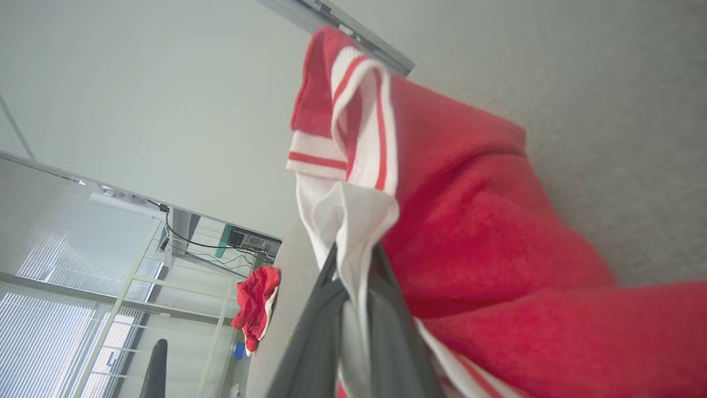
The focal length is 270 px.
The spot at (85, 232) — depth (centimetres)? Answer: Roughly 198.4 centimetres.
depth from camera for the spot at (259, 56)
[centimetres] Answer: Estimated at 60.9 centimetres.
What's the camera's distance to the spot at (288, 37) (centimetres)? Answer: It's 57.2 centimetres away.
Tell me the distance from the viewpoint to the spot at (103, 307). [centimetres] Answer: Depth: 190.6 centimetres.
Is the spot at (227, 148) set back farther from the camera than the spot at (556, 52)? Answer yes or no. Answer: Yes
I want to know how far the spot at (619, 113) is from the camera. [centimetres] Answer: Approximately 11.2 centimetres.
